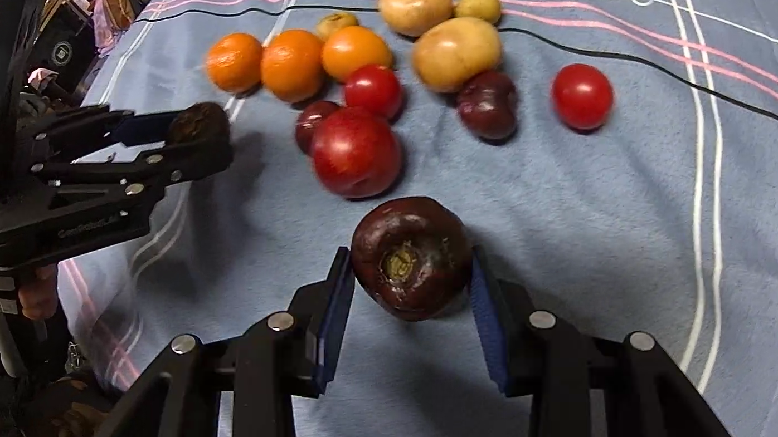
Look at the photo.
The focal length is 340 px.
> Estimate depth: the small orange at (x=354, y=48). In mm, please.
approximately 180 millimeters
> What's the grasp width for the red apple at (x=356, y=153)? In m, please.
approximately 0.040 meters
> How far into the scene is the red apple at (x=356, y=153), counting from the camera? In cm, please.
approximately 14.1 centimeters
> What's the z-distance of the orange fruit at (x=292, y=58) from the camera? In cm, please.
approximately 17.9 centimeters
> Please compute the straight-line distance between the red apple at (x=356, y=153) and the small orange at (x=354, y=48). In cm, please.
approximately 7.3 centimeters
